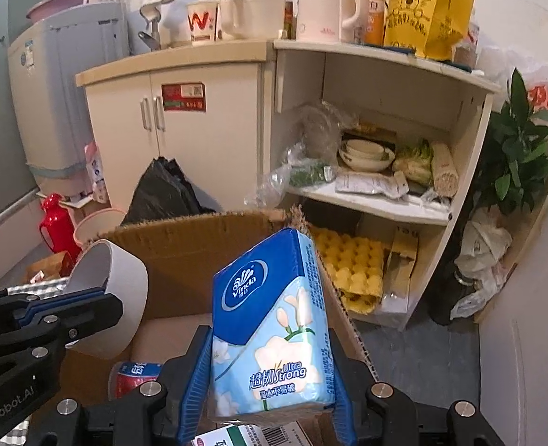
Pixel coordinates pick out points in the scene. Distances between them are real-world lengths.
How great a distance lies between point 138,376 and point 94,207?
106.3cm

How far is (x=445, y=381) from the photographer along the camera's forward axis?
0.717 m

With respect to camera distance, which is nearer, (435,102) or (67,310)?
(67,310)

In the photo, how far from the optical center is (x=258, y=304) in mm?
106

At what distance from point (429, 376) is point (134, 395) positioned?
0.968 m

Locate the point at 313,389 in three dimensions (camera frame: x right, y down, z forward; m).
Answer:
(0.012, 0.049, 0.075)

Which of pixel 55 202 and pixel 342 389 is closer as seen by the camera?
pixel 342 389

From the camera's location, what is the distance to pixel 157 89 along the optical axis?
700 mm

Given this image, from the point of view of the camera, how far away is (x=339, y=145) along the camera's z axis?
2.525ft

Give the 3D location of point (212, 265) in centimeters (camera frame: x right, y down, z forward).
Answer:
(-6.9, 4.8, 32.1)

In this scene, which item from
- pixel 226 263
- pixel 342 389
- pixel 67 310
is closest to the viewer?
pixel 342 389

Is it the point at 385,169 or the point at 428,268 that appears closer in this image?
the point at 428,268

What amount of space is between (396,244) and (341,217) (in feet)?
0.746

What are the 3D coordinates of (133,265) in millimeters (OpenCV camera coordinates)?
(-88, 25, 166)

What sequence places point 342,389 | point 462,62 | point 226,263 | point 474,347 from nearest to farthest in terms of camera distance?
point 342,389, point 226,263, point 462,62, point 474,347

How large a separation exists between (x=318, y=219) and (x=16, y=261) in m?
1.541

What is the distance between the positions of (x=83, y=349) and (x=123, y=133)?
877 millimetres

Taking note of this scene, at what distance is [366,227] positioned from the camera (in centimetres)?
103.4

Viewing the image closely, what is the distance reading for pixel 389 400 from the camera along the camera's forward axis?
2.60 inches

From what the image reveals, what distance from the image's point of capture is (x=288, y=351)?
8.7 centimetres

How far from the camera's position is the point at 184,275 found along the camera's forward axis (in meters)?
0.320

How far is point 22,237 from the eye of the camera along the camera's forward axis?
3.640 ft

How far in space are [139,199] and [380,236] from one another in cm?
82.4
